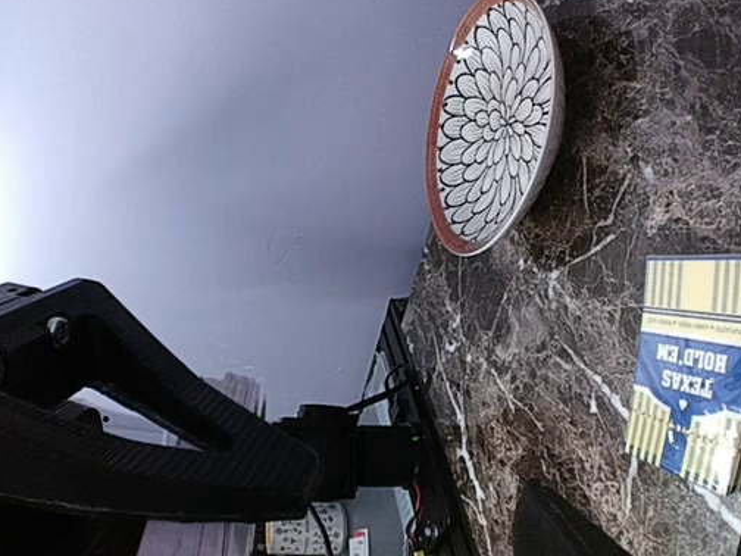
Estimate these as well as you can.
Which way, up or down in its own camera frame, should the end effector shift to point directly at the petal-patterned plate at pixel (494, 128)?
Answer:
up
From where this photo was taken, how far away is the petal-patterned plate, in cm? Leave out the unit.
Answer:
37.6
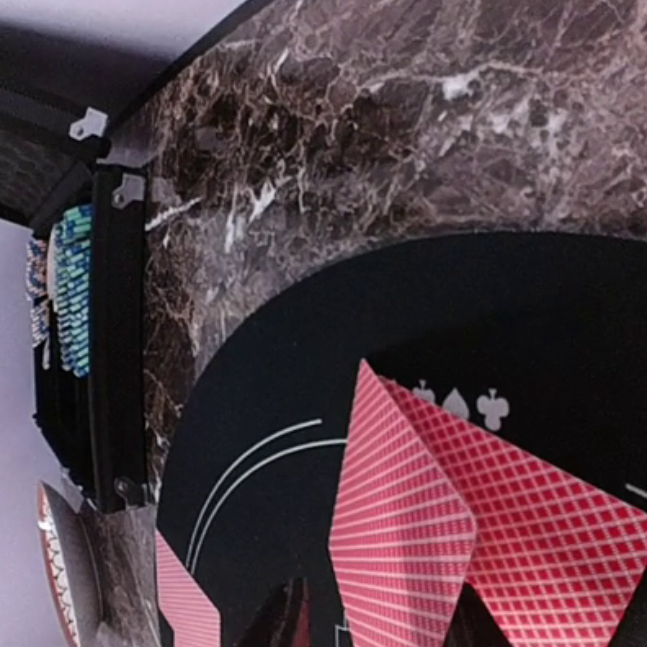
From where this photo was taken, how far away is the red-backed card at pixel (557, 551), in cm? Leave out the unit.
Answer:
9.9
